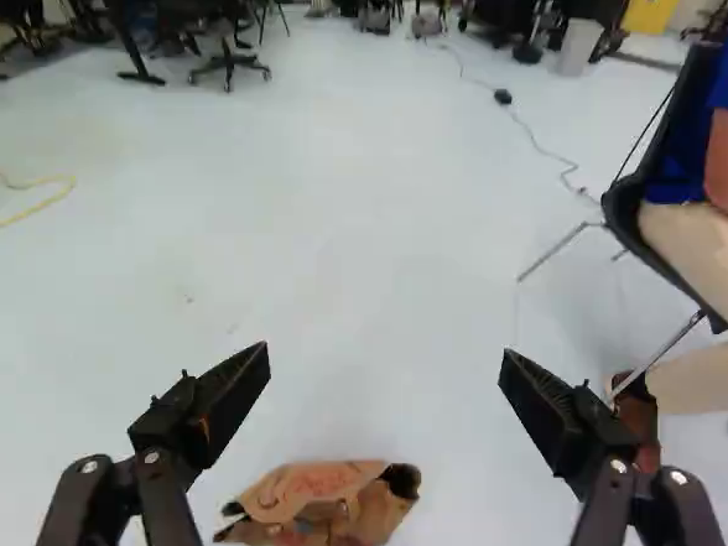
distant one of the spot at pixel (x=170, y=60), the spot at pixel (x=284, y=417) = spot at pixel (x=170, y=60)
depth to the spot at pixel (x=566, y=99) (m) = 2.3
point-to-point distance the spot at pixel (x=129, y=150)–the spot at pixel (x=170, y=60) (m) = 1.6
